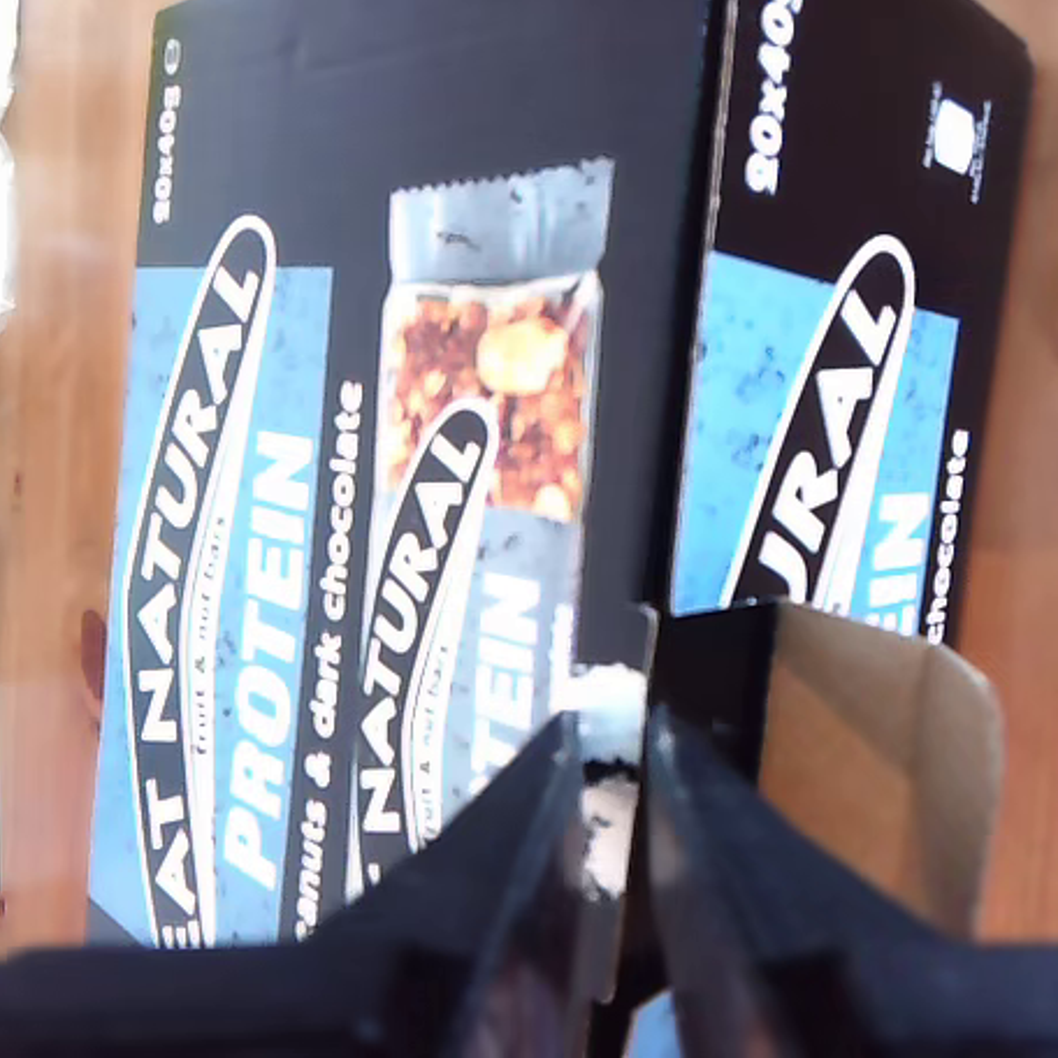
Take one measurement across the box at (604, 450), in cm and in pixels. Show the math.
Actual span ≈ 14.8 cm
Edges: (126, 415), (929, 475)
Span in the image = √((929 − 126)² + (475 − 415)²) = 805 px
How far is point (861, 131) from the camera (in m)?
0.14
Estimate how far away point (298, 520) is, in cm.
16.6
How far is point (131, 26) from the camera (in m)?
0.40
